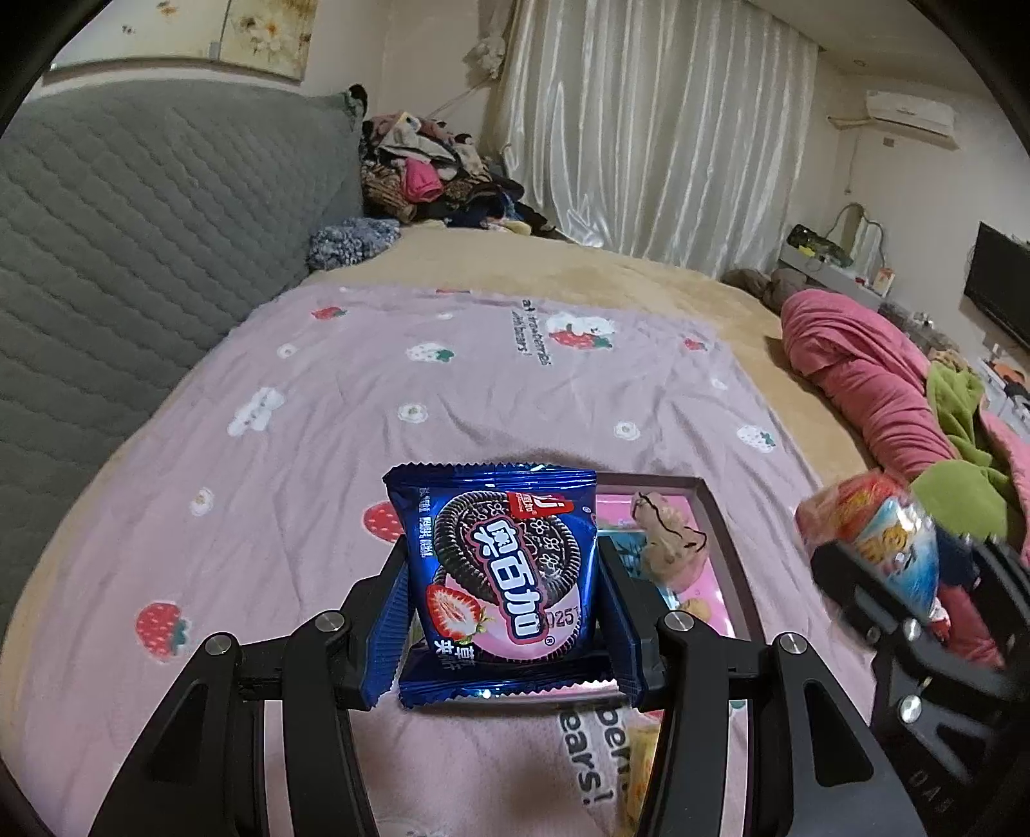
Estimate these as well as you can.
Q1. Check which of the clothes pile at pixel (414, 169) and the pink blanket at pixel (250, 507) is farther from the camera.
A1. clothes pile

